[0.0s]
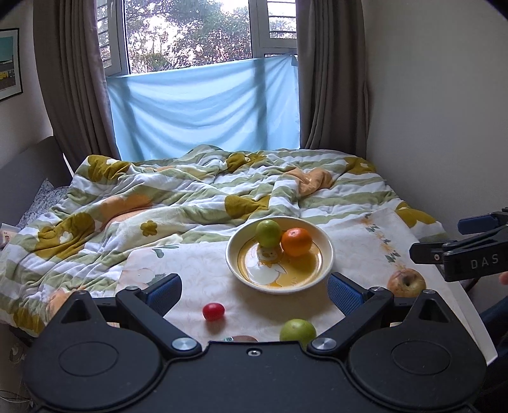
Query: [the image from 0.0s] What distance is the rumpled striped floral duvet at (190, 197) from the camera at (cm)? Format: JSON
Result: {"result_cm": 94.7}
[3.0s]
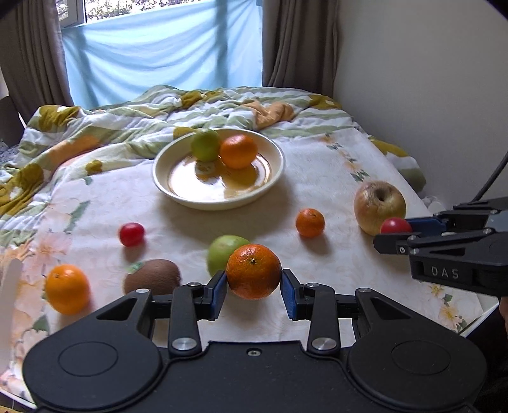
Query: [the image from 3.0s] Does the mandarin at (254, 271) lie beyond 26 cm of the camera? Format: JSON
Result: {"result": false}
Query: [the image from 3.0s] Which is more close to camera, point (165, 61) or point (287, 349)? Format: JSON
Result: {"result": "point (287, 349)"}
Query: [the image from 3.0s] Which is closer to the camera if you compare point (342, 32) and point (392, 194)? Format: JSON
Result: {"result": "point (392, 194)"}
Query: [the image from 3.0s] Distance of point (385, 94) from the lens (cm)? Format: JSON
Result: {"result_cm": 82.7}
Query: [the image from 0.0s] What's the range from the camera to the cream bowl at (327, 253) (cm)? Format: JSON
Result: {"result_cm": 41.6}
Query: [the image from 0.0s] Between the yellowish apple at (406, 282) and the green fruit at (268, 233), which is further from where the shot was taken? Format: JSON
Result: {"result": "green fruit"}
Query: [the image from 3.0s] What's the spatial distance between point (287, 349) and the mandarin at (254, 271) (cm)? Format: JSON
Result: {"result_cm": 7.3}
